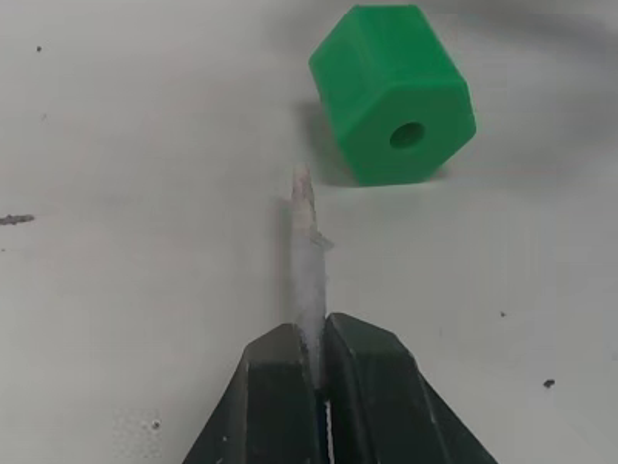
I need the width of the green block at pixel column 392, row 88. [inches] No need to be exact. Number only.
1
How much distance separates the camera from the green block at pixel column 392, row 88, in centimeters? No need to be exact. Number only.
12
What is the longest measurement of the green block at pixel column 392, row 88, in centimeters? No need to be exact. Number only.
4
